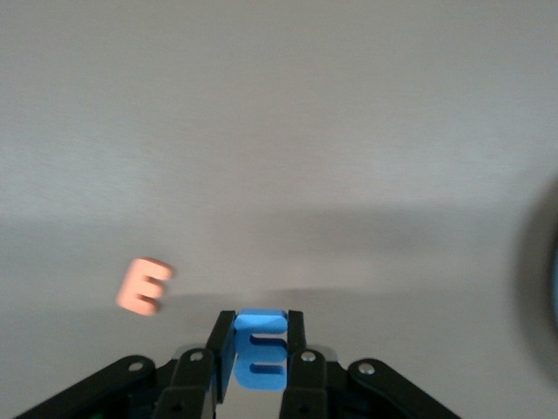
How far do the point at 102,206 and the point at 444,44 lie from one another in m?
0.241

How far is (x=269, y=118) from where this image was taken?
212 millimetres

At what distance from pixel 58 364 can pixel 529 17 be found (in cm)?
37.6

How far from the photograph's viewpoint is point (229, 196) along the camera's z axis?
210 millimetres

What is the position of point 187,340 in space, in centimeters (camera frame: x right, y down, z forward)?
(-5.9, 7.9, 21.0)

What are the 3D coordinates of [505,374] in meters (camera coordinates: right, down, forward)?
(0.154, 0.111, 0.231)

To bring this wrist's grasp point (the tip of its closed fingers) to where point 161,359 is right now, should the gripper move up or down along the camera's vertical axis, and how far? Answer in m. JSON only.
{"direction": "down", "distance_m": 0.028}

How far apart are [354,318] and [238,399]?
0.297ft

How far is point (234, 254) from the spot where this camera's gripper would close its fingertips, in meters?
0.063

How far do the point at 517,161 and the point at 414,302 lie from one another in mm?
119

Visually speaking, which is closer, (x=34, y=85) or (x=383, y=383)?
(x=383, y=383)

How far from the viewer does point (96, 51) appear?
0.201m

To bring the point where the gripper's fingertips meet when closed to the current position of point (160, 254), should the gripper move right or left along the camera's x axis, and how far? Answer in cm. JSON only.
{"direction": "left", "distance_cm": 6.4}

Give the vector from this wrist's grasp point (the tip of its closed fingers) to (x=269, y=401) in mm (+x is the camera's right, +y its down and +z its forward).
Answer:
(3, 59, 52)

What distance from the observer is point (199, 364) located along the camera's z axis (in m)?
0.113

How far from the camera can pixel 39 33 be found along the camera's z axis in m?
0.198

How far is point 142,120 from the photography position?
20.4 cm

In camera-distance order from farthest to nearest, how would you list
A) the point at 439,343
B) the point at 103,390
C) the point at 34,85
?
the point at 439,343
the point at 34,85
the point at 103,390

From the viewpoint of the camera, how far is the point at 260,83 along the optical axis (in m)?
0.210

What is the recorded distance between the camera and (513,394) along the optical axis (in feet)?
0.762

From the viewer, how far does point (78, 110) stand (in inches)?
7.90

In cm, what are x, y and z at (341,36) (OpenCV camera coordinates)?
(3.8, -11.3, 21.4)

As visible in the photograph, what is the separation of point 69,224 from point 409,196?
21.3cm

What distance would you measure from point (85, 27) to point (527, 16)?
284 mm

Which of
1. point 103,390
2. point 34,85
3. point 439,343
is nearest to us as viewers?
point 103,390

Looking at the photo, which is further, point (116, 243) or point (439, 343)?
point (439, 343)
